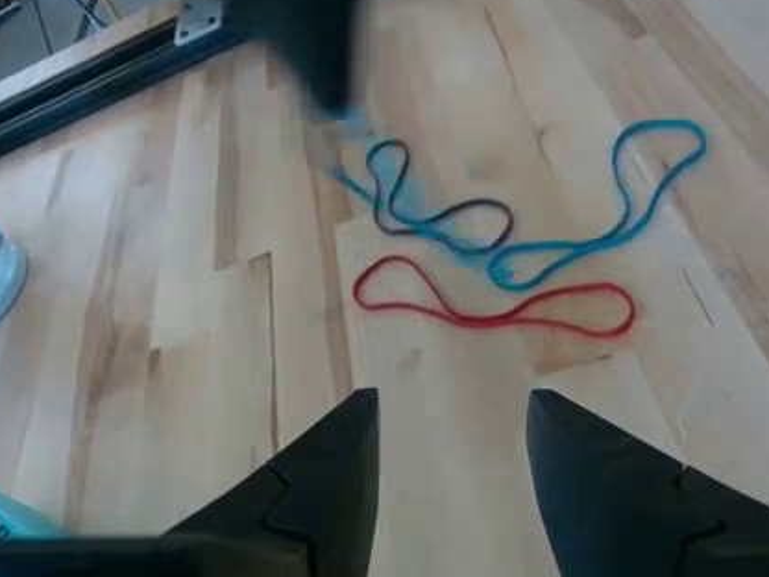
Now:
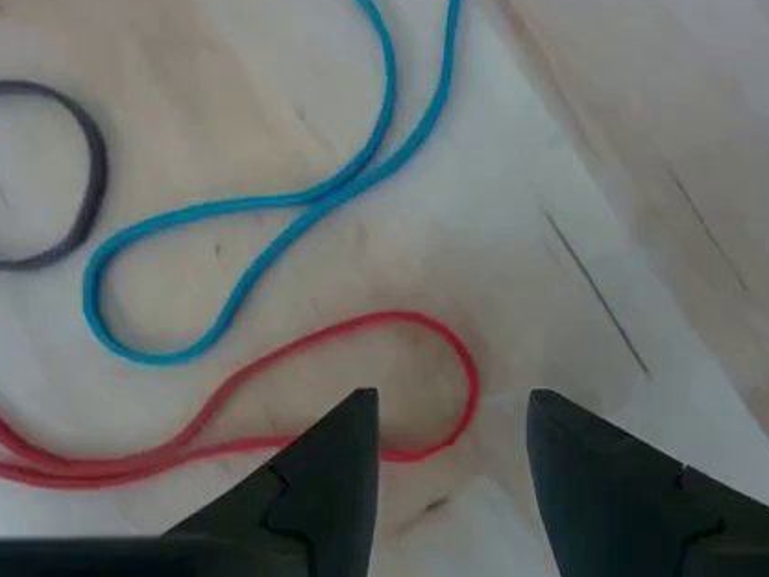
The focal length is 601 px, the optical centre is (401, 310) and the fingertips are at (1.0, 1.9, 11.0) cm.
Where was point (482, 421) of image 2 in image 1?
[632, 329]
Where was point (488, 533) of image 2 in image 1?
[625, 372]
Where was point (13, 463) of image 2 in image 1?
[443, 313]
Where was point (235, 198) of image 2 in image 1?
[553, 242]
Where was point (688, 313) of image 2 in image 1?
[736, 307]
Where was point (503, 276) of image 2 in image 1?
[655, 281]
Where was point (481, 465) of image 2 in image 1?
[630, 345]
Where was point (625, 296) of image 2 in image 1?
[708, 297]
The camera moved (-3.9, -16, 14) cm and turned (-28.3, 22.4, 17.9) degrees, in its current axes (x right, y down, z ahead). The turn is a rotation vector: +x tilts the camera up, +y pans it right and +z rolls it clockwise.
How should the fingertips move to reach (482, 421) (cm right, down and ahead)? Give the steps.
Match in image 1: (632, 329)
Lens distortion: small
Corrected for the turn = (632, 329) rotated by (28.3, -22.4, -17.9) degrees = (344, -21)
Parallax in y = -21 − 421 = -442 px
Pixels from centre = -21 − 310 = -331 px
Depth = (focal length × move down − pixels from centre × move ahead) / parallax = (601 × (-16) − (-331) × 14) / (-442) = (-9616 − (-4634)) / (-442) = -4982 / (-442) = 11.3 cm
Right of the camera = (x − centre x) × depth / focal length = (482 − 401) × 11.3 / 601 = 1.5 cm
Down from the camera = (y − centre y) × depth / focal length = (421 − 310) × 11.3 / 601 = 2.1 cm
Offset = (right, down, depth) − fingertips = (1.5, 2.1, 11.3) − (1.0, 1.9, 11.0) = (0.5, 0.2, 0.3) cm
If I closed now, would that point be between the fingertips? yes
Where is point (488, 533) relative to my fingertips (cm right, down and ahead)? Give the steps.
Match in image 1: (625, 372)
Lens distortion: small
Corrected for the turn = (625, 372) rotated by (28.3, -22.4, -17.9) degrees = (348, 30)
Parallax in y = 30 − 533 = -503 px
Pixels from centre = 30 − 310 = -280 px
Depth = (focal length × move down − pixels from centre × move ahead) / parallax = (601 × (-16) − (-280) × 14) / (-503) = (-9616 − (-3920)) / (-503) = -5696 / (-503) = 11.3 cm
Right of the camera = (x − centre x) × depth / focal length = (488 − 401) × 11.3 / 601 = 1.6 cm
Down from the camera = (y − centre y) × depth / focal length = (533 − 310) × 11.3 / 601 = 4.2 cm
Offset = (right, down, depth) − fingertips = (1.6, 4.2, 11.3) − (1.0, 1.9, 11.0) = (0.6, 2.3, 0.3) cm
If I closed now, would that point be between the fingertips? no
